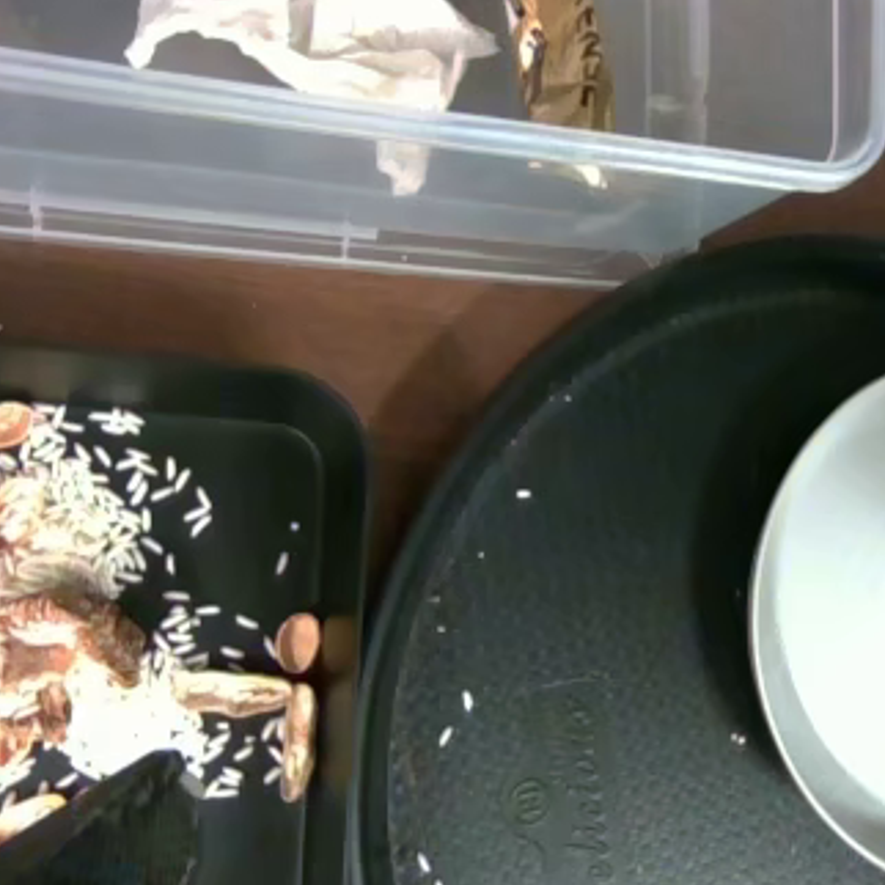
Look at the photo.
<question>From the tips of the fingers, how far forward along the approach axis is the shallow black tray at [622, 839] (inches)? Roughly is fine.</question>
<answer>6 in</answer>
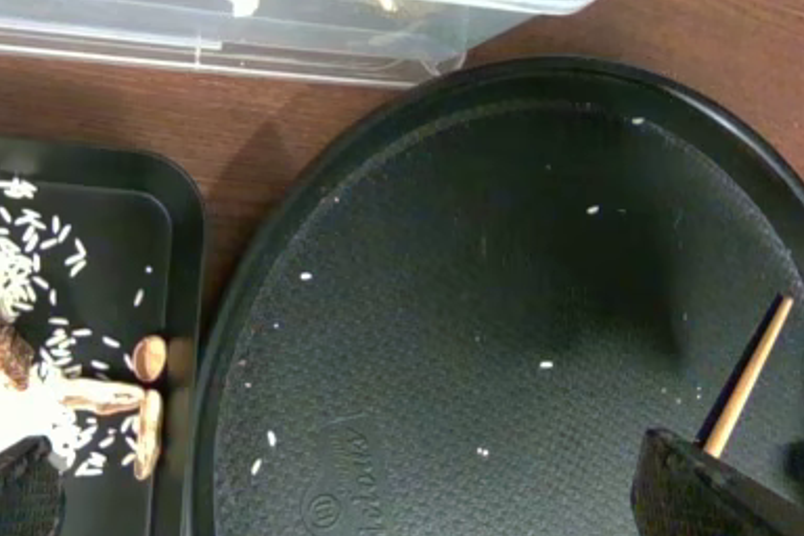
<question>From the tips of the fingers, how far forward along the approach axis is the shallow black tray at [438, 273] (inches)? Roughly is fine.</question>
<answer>8 in</answer>
